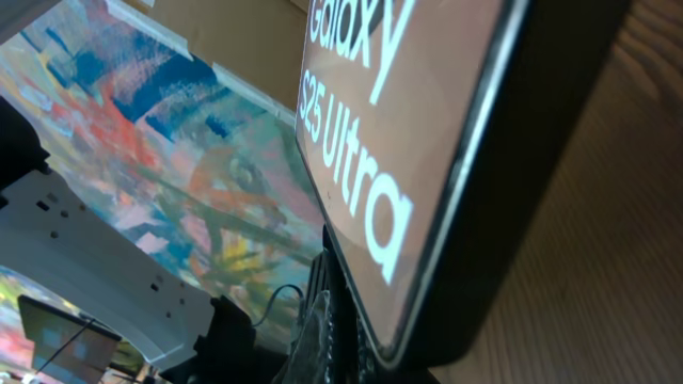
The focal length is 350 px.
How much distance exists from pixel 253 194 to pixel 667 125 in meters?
0.92

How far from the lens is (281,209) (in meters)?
1.05

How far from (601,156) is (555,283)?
3.88 inches

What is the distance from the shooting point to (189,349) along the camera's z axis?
1.019ft

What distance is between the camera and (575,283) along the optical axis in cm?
21.8

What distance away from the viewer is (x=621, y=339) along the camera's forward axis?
7.22 inches

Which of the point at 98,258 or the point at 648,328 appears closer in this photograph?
the point at 648,328

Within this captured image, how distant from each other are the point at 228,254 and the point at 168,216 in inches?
9.68

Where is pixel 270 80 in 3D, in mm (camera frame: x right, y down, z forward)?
(-148, -241, 758)

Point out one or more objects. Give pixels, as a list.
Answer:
- phone (406, 127)

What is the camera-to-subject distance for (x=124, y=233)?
1.22m

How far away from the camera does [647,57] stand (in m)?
0.26

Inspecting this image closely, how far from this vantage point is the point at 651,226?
0.649 ft

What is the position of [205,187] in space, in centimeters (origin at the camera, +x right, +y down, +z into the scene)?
(-39.2, -0.9, 102.2)

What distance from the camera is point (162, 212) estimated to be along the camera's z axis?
112.6 centimetres

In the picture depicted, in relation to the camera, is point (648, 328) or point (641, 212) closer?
point (648, 328)

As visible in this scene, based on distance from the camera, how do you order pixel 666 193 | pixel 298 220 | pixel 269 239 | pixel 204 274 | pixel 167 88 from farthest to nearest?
pixel 204 274, pixel 269 239, pixel 298 220, pixel 167 88, pixel 666 193

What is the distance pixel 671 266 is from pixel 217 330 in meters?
0.34
